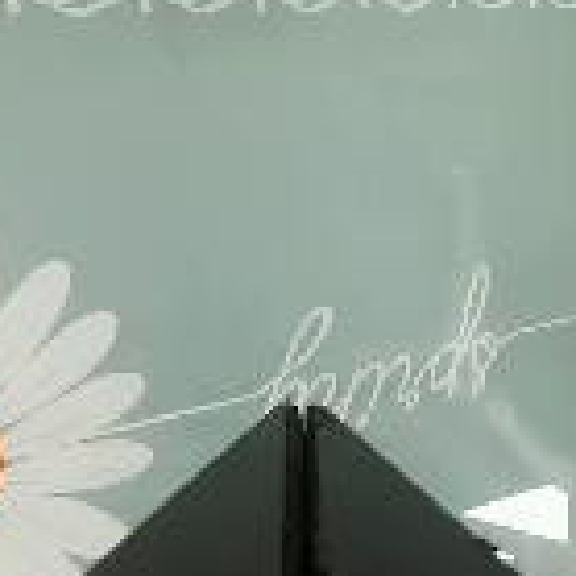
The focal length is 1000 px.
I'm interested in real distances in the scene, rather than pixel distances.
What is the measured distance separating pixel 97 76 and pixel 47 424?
0.093 meters

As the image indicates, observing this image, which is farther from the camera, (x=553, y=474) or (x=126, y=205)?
(x=553, y=474)

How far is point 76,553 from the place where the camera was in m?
0.276

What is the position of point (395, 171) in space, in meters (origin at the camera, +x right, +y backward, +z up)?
(0.034, -0.316, 0.037)

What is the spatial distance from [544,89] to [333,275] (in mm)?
106

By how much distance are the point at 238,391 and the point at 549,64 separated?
15.9 centimetres

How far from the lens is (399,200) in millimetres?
319

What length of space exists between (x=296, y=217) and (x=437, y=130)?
0.059 metres

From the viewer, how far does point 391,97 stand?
1.023ft

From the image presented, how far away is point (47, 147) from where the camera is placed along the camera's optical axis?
259 mm

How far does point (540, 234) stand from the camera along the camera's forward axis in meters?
0.353

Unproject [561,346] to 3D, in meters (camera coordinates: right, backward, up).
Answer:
(0.101, -0.366, -0.022)

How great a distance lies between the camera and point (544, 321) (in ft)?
1.180

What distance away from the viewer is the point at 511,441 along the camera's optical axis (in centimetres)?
35.8

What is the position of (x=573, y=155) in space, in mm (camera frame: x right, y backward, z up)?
(103, -356, 48)

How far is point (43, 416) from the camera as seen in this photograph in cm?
26.6

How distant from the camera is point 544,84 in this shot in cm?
34.4

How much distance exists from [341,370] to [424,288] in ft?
0.134

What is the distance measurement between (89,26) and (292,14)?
62mm
